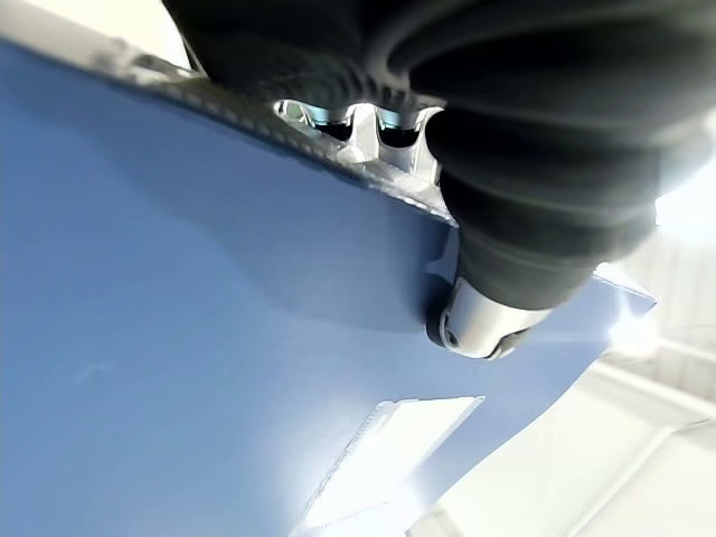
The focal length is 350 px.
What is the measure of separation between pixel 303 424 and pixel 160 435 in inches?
1.64

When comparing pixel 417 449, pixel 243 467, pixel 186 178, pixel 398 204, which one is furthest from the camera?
pixel 417 449

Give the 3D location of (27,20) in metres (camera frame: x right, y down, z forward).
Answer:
(-0.051, -0.041, 0.051)

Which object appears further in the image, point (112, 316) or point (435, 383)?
point (435, 383)

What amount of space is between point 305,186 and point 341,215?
0.011m

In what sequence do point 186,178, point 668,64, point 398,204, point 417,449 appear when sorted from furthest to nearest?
point 417,449
point 398,204
point 186,178
point 668,64

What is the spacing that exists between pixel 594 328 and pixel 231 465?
0.174m

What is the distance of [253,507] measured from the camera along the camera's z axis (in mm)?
137

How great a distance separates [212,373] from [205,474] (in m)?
0.047

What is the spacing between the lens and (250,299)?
0.081 meters

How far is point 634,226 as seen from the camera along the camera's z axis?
0.053m

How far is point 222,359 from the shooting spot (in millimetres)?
88

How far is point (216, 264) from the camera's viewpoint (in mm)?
73

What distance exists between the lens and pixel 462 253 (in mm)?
76

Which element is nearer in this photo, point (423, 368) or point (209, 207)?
point (209, 207)

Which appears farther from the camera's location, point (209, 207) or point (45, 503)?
point (45, 503)

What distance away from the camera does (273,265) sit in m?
0.078

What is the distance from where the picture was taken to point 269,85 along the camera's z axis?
0.245 ft

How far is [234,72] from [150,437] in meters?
0.093

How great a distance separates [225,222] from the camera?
6.8cm

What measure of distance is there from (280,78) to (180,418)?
0.087m

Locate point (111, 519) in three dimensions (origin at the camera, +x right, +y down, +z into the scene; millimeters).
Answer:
(-78, 71, 108)

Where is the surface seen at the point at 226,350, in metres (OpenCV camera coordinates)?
(-0.034, 0.015, 0.087)
